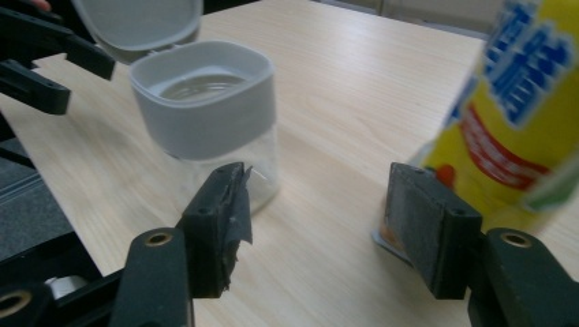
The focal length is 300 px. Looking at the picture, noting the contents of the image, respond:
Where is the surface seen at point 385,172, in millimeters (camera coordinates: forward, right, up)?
(253, 84, -7)

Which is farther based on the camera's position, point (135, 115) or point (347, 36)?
point (347, 36)

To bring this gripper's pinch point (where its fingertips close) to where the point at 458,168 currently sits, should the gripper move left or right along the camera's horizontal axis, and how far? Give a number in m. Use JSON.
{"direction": "right", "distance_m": 0.053}

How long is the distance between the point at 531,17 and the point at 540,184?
0.159 feet

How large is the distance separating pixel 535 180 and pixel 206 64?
0.623 ft

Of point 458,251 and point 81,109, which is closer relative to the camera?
point 458,251

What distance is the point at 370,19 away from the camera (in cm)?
53.1

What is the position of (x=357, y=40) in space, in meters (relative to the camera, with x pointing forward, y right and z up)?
(0.467, 0.109, 0.197)

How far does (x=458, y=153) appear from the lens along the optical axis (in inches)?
4.29

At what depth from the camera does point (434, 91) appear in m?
0.348

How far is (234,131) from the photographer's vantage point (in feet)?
0.538

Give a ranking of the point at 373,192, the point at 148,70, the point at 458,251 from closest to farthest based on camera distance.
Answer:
the point at 458,251
the point at 148,70
the point at 373,192

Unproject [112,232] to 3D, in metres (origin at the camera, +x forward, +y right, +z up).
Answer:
(0.214, -0.128, -0.050)

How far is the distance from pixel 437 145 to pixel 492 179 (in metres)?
0.031

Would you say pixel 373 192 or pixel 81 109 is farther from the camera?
pixel 81 109

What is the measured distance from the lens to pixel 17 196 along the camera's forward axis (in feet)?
3.393

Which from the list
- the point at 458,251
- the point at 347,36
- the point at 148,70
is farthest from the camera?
the point at 347,36

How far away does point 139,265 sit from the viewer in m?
0.060

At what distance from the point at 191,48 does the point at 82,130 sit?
19.2cm

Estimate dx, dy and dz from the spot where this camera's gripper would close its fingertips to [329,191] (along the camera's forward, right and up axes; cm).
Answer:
(12.7, 2.5, -1.4)

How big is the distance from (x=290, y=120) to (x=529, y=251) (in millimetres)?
266

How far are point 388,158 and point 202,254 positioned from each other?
22.4 centimetres

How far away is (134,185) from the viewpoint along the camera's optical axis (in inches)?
9.88

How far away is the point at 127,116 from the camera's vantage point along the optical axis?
0.325 m

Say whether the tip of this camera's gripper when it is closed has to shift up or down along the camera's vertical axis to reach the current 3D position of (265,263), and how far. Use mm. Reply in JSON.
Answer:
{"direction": "down", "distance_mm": 57}

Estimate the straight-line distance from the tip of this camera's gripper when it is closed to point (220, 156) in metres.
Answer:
0.076

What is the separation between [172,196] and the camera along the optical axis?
24.0cm
